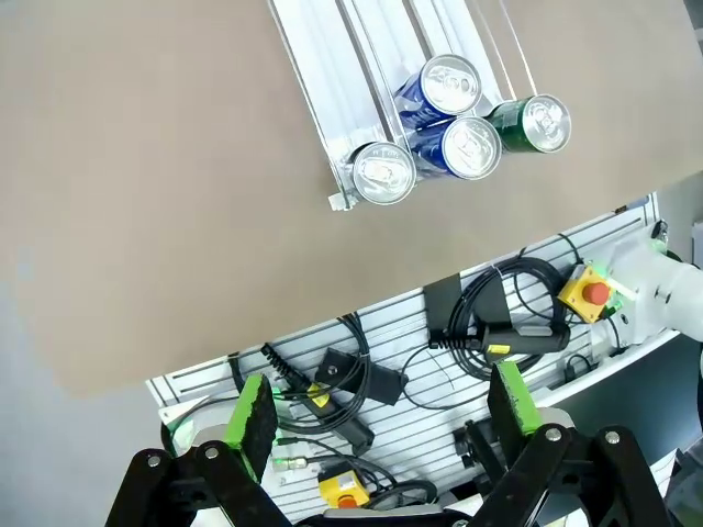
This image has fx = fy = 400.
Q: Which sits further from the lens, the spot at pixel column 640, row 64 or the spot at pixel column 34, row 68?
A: the spot at pixel column 640, row 64
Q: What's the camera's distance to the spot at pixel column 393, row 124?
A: about 0.419 meters
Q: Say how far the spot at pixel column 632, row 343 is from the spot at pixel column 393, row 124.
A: about 0.639 meters
